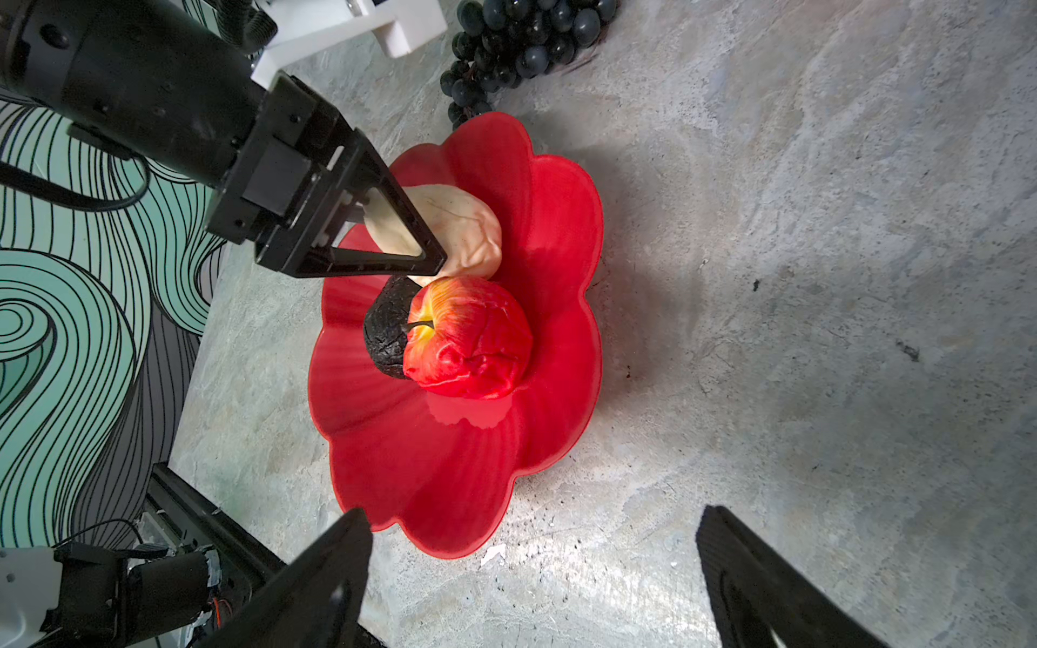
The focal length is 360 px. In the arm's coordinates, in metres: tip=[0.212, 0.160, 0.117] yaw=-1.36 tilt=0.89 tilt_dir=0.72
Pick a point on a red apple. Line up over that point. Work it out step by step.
Red apple: pixel (468, 342)
Where the gripper would land: (645, 483)
Offset right in the image ≈ -0.071 m
Offset up in the image ≈ 0.065 m
Image right, in the arm's axes = (cos(yaw), sin(yaw)) = (cos(-1.36), sin(-1.36)) = (0.209, -0.978)
Image up, in the arm's axes = (-sin(yaw), cos(yaw)) = (0.978, 0.209)
Move = offset right × image right + offset up × image up = -0.071 × (0.209, -0.978) + 0.065 × (0.978, 0.209) = (0.049, 0.083) m
Target = tip + move = (0.212, 0.160) + (0.049, 0.083) = (0.261, 0.243) m
Distance to move = √(0.049² + 0.083²) = 0.096 m
Already lined up (within 0.02 m)? 0.096 ≥ 0.02, so no
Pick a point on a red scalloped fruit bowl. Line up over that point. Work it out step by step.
Red scalloped fruit bowl: pixel (449, 477)
Where the gripper would land: (645, 483)
Offset right in the image ≈ -0.113 m
Offset up in the image ≈ -0.002 m
Image right, in the arm's axes = (cos(yaw), sin(yaw)) = (cos(-1.36), sin(-1.36)) = (0.209, -0.978)
Image up, in the arm's axes = (-sin(yaw), cos(yaw)) = (0.978, 0.209)
Move = offset right × image right + offset up × image up = -0.113 × (0.209, -0.978) + (-0.002) × (0.978, 0.209) = (-0.026, 0.110) m
Target = tip + move = (0.212, 0.160) + (-0.026, 0.110) = (0.186, 0.270) m
Distance to move = √((-0.026)² + 0.110²) = 0.113 m
Already lined up (within 0.02 m)? 0.113 ≥ 0.02, so no
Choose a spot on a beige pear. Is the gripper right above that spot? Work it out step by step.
Beige pear: pixel (466, 224)
Where the gripper would land: (645, 483)
Offset right in the image ≈ -0.081 m
Offset up in the image ≈ 0.135 m
Image right, in the arm's axes = (cos(yaw), sin(yaw)) = (cos(-1.36), sin(-1.36)) = (0.209, -0.978)
Image up, in the arm's axes = (-sin(yaw), cos(yaw)) = (0.978, 0.209)
Move = offset right × image right + offset up × image up = -0.081 × (0.209, -0.978) + 0.135 × (0.978, 0.209) = (0.115, 0.107) m
Target = tip + move = (0.212, 0.160) + (0.115, 0.107) = (0.327, 0.267) m
Distance to move = √(0.115² + 0.107²) = 0.157 m
Lined up (within 0.02 m)? 0.157 ≥ 0.02, so no
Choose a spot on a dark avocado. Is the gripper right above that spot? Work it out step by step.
Dark avocado: pixel (387, 330)
Where the gripper would land: (645, 483)
Offset right in the image ≈ -0.154 m
Offset up in the image ≈ 0.085 m
Image right, in the arm's axes = (cos(yaw), sin(yaw)) = (cos(-1.36), sin(-1.36)) = (0.209, -0.978)
Image up, in the arm's axes = (-sin(yaw), cos(yaw)) = (0.978, 0.209)
Move = offset right × image right + offset up × image up = -0.154 × (0.209, -0.978) + 0.085 × (0.978, 0.209) = (0.051, 0.168) m
Target = tip + move = (0.212, 0.160) + (0.051, 0.168) = (0.263, 0.328) m
Distance to move = √(0.051² + 0.168²) = 0.176 m
Lined up (within 0.02 m)? 0.176 ≥ 0.02, so no
